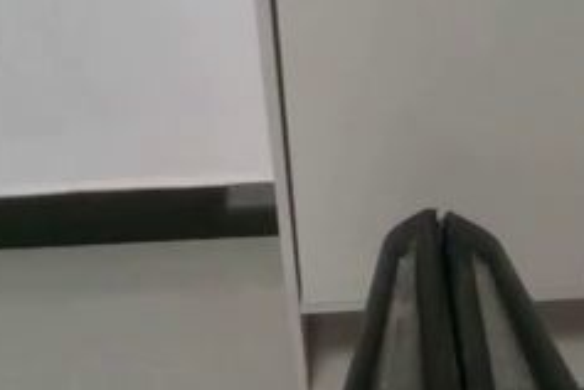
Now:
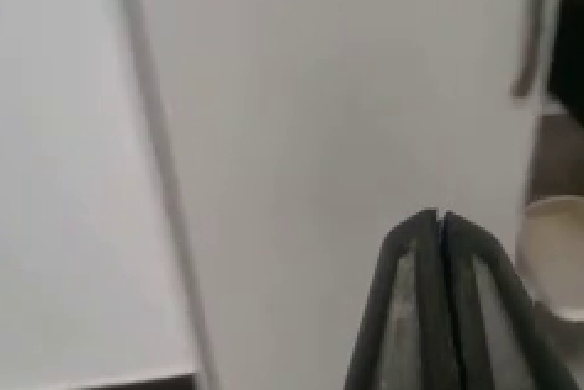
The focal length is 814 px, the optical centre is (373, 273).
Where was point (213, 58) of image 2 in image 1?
out of view
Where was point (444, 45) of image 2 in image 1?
out of view
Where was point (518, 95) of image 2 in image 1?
out of view
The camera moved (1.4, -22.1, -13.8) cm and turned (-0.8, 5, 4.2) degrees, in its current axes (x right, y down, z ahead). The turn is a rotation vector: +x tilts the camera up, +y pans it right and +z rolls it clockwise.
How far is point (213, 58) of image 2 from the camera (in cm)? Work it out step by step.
Same point in image 1: out of view, so can't triangulate
Estimated depth ≈ 42.7 cm
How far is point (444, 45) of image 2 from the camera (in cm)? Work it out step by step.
Same point in image 1: out of view, so can't triangulate
Estimated depth ≈ 45.8 cm
